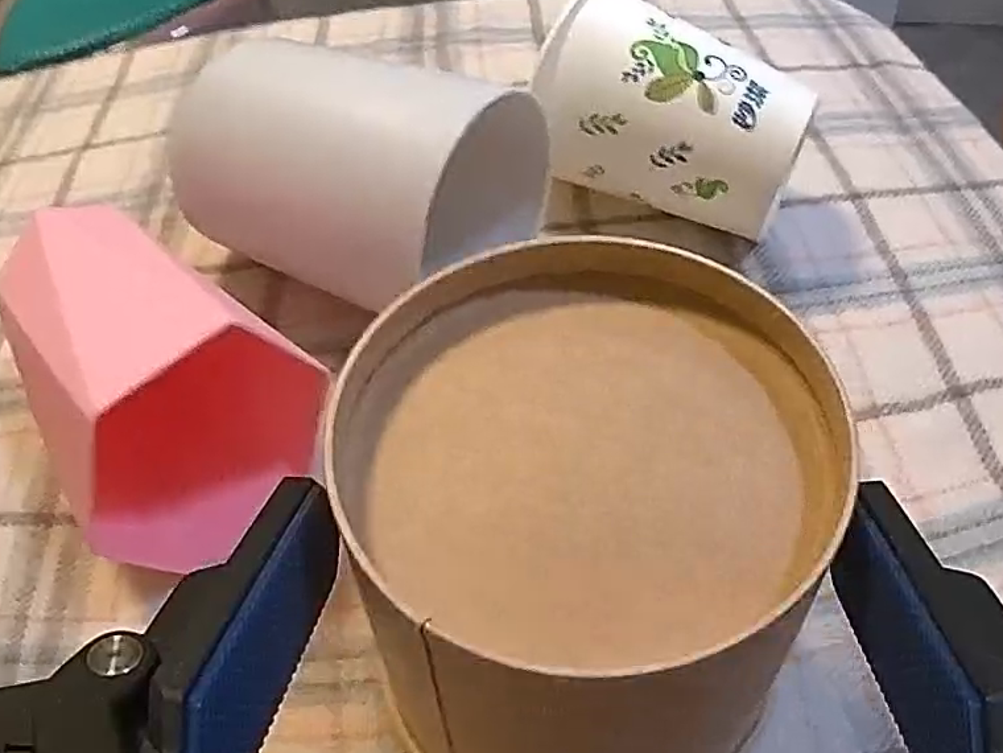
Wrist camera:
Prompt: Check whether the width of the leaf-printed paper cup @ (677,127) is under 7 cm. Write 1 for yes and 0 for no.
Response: 1

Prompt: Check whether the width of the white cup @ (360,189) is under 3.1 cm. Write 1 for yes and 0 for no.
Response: 0

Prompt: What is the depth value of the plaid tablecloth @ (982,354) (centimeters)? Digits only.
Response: 23.2

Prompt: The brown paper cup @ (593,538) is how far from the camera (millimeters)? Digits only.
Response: 103

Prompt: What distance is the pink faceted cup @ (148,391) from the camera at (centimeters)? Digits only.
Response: 14.4

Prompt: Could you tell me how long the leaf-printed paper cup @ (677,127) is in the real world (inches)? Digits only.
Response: 3.2

